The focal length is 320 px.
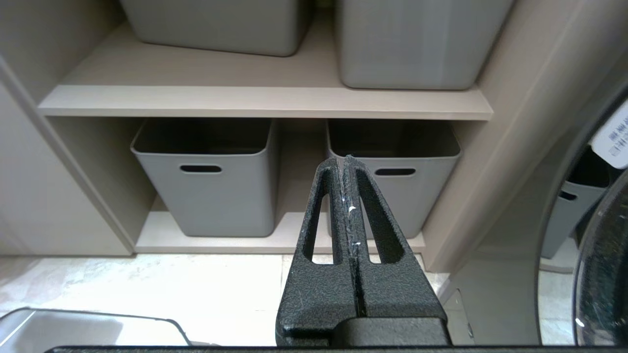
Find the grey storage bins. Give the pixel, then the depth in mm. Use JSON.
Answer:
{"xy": [203, 176], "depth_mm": 616}

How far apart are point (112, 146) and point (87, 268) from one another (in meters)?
0.33

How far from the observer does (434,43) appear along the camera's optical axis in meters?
0.46

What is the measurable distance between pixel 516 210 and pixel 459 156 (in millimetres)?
156

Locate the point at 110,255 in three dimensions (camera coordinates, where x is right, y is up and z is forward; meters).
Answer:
(-0.518, -0.194, 0.787)

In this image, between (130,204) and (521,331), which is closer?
(521,331)

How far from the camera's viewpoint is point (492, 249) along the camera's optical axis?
19.94 inches

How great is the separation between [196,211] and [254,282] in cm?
22.1

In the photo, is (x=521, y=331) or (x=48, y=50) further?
(x=48, y=50)

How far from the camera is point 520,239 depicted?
442 millimetres

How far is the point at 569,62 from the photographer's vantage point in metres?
0.37

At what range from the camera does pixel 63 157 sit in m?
0.54

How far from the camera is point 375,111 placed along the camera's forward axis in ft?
1.62

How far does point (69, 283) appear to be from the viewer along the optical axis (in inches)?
29.12

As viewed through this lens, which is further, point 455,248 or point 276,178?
point 276,178

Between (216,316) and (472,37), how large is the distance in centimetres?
72.4

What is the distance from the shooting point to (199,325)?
68.3 centimetres

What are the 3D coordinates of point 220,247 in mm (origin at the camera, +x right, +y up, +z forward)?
(-239, -174, 788)
